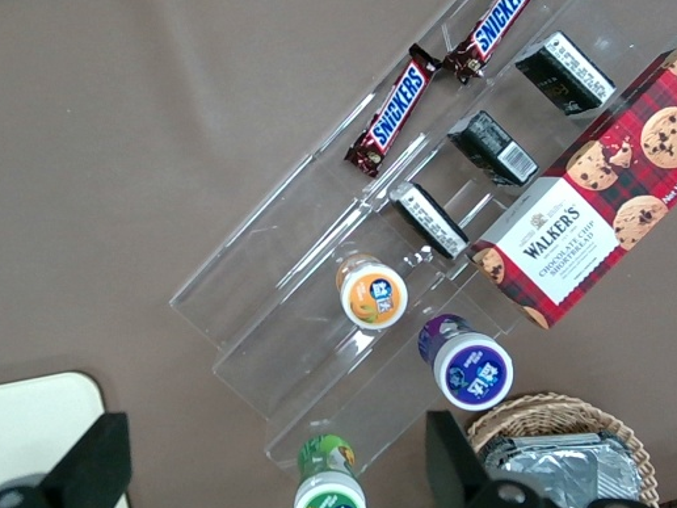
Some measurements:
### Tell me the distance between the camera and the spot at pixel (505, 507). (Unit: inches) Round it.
4 inches

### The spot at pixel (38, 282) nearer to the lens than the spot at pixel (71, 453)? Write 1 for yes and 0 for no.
0

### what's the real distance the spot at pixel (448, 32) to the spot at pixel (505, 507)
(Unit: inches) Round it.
22 inches

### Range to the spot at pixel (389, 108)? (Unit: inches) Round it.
20 inches

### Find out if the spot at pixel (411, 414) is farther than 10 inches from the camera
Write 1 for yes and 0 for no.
1

